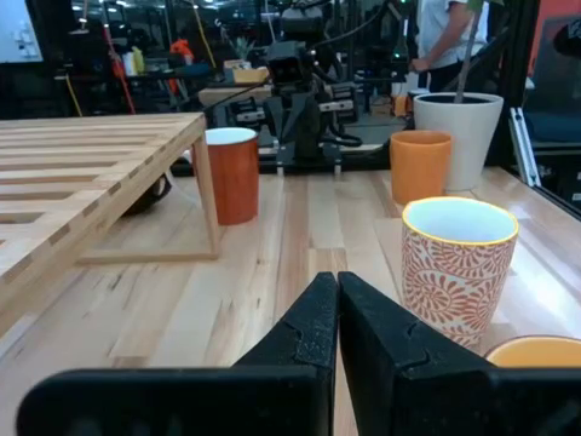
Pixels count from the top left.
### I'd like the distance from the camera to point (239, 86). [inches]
104 inches

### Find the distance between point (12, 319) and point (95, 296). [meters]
0.32 meters

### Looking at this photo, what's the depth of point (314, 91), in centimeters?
65 centimeters

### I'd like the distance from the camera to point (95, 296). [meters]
0.44 meters

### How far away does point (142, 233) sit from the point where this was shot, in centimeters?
58 centimeters

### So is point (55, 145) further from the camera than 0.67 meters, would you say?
No

